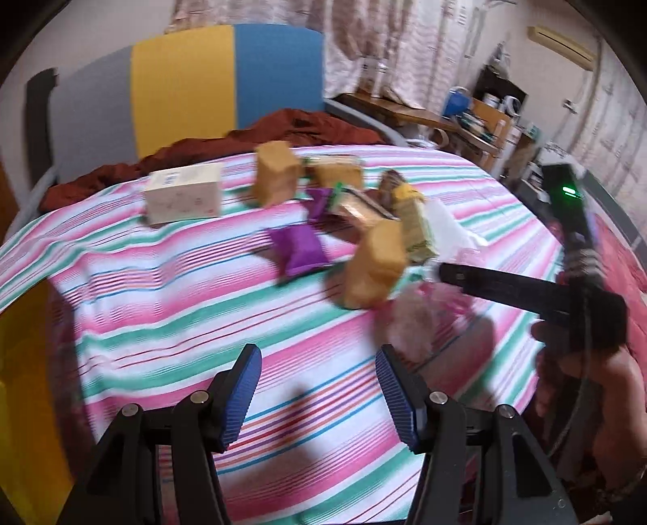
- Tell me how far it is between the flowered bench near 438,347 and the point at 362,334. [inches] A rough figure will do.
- I don't see any flowered bench in this image.
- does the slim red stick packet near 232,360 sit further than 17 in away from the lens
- I can't answer that: there isn't a slim red stick packet in the photo.
- How far away from the viewer does the point at 400,95 sit (inches)? A rough figure will do.
- Roughly 39 in from the viewpoint.
- Point to a purple packet, then give the depth in inches.
- 299,250, 8 in
- Could you estimate how far the point at 245,362 is from the camera (inches)? A rough figure will do.
- It's about 4 in away.
- Locate a rust-red cloth with one point.
- 283,125
